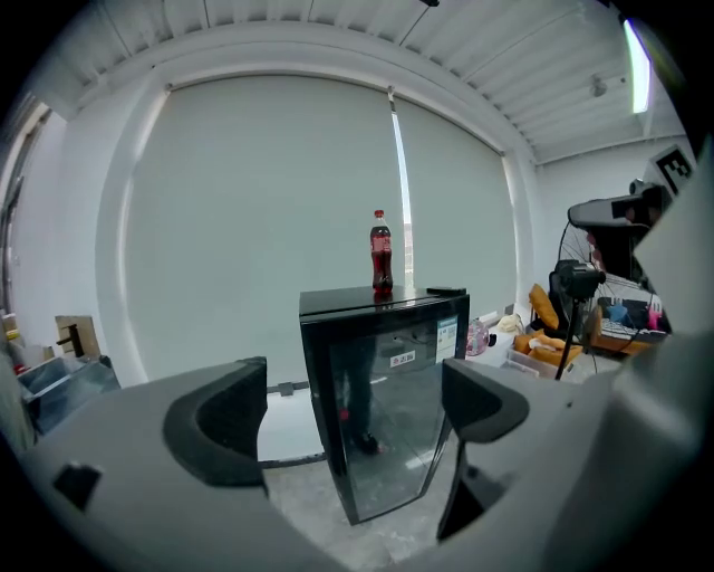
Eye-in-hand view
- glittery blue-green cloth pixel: No glittery blue-green cloth in this image
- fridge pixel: (x=384, y=391)
